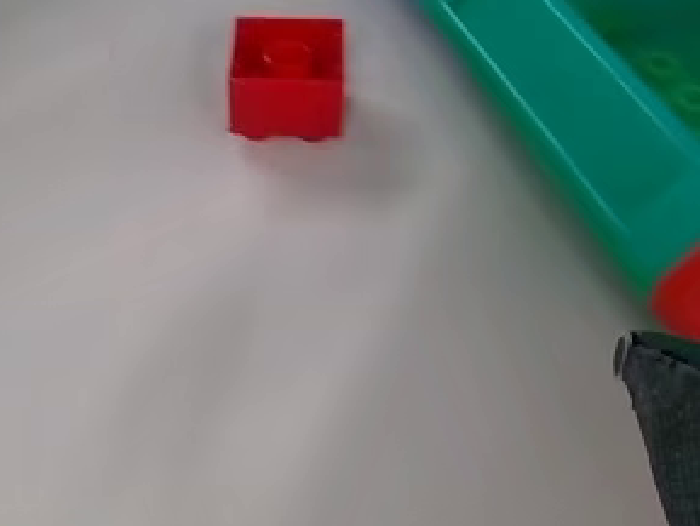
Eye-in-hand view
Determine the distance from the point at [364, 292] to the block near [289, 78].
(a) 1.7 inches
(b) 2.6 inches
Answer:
(b) 2.6 inches
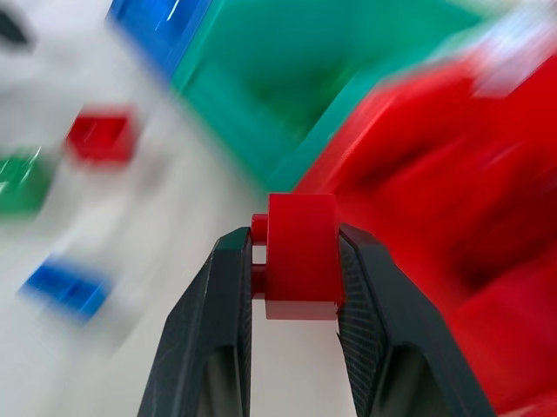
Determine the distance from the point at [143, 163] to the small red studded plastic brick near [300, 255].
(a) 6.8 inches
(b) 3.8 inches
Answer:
(a) 6.8 inches
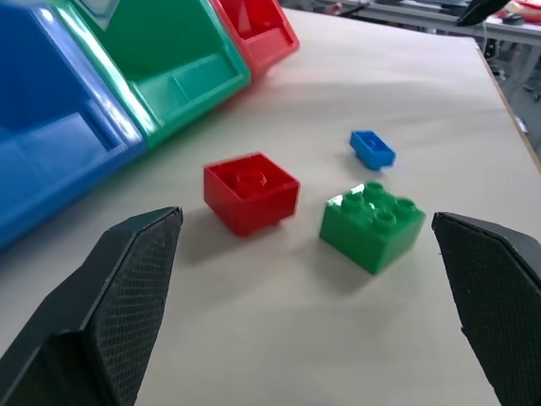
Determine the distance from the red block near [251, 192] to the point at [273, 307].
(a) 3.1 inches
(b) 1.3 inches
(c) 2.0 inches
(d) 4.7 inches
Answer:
(c) 2.0 inches
